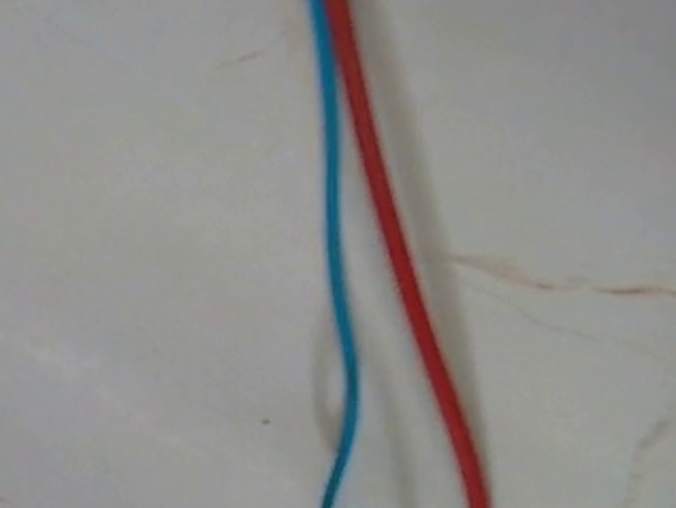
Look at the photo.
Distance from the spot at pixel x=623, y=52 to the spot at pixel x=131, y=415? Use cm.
About 8.7 centimeters
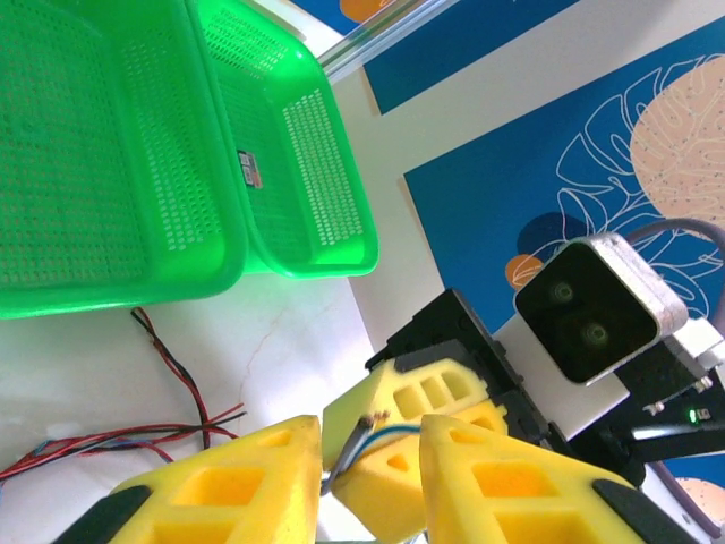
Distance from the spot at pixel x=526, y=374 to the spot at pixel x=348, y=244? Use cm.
About 50.2 centimeters
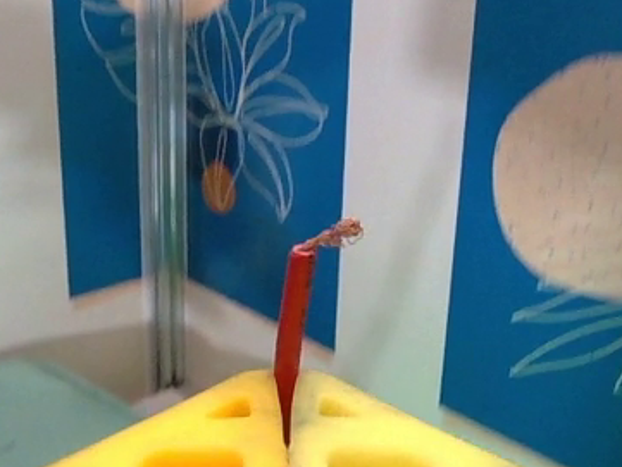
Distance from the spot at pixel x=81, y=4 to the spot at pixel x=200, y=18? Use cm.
About 13.0 centimeters
